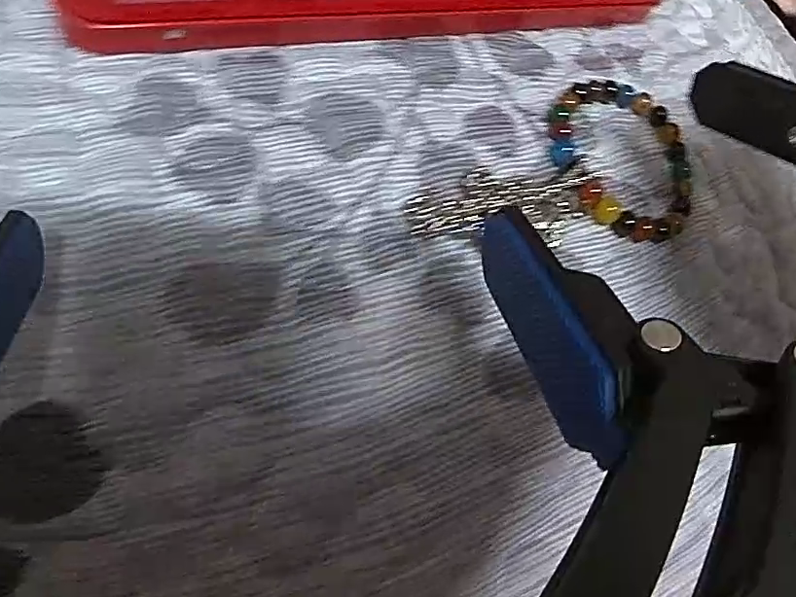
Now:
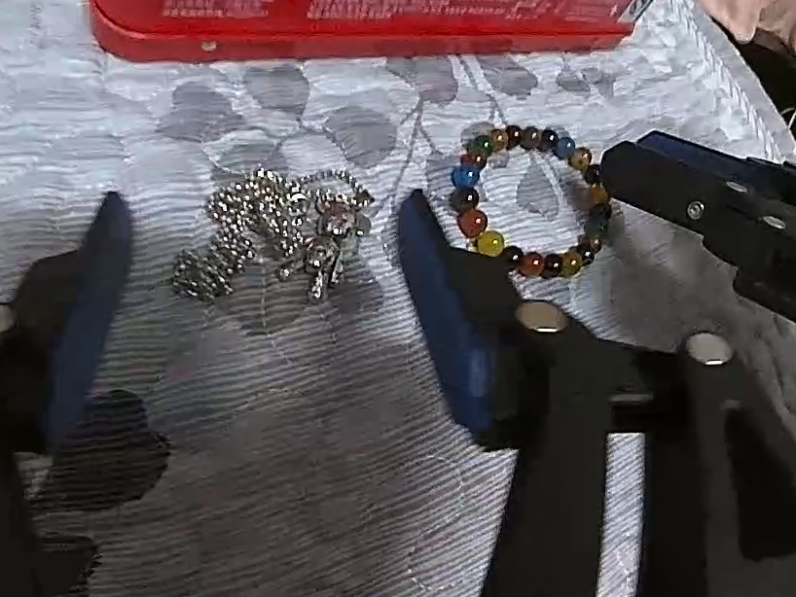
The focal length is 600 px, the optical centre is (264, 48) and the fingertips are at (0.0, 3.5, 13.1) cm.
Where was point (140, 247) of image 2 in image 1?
[86, 249]
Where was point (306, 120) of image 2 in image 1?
[281, 109]
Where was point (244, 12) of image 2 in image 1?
out of view
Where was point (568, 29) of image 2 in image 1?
[587, 1]
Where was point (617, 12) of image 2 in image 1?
out of view
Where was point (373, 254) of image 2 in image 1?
[350, 256]
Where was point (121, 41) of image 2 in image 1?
[83, 33]
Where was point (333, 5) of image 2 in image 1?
out of view
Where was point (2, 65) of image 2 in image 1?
out of view
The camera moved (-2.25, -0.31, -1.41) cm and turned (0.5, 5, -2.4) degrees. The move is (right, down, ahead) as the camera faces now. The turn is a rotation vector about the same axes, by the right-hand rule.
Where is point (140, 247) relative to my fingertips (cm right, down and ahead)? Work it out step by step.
Same point in image 1: (86, 249)
Lens distortion: large, but it mostly cancels out here
Corrected for the turn = (86, 249) rotated by (-0.5, -5, 2.4) degrees = (18, 252)
Parallax in x = 18 - 140 = -122 px
Pixels from centre = 18 - 264 = -246 px
Depth = (focal length * move right - pixels from centre * move ahead) / parallax = (600 * (-2.25) - (-246) * (-1.41)) / (-122) = (-1350 - 346.86) / (-122) = -1696.86 / (-122) = 13.9 cm
Right of the camera ~ -3.0 cm
Down from the camera ~ 4.9 cm
Offset = (right, down, depth) - fingertips = (-3.0, 4.9, 13.9) - (0.0, 3.5, 13.1) = (-3.0, 1.4, 0.8) cm
Between the fingers? maybe
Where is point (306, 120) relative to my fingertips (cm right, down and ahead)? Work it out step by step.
Same point in image 1: (281, 109)
Lens distortion: small
Corrected for the turn = (281, 109) rotated by (-0.5, -5, 2.4) degrees = (226, 114)
Parallax in x = 226 - 306 = -80 px
Pixels from centre = 226 - 264 = -38 px
Depth = (focal length * move right - pixels from centre * move ahead) / parallax = (600 * (-2.25) - (-38) * (-1.41)) / (-80) = (-1350 - 53.58) / (-80) = -1403.58 / (-80) = 17.5 cm
Right of the camera = (x - centre x) * depth / focal length = (306 - 264) * 17.5 / 600 = 1.2 cm
Down from the camera = (y - centre y) * depth / focal length = (120 - 48) * 17.5 / 600 = 2.1 cm
Offset = (right, down, depth) - fingertips = (1.2, 2.1, 17.5) - (0.0, 3.5, 13.1) = (1.2, -1.4, 4.4) cm
Between the fingers? no
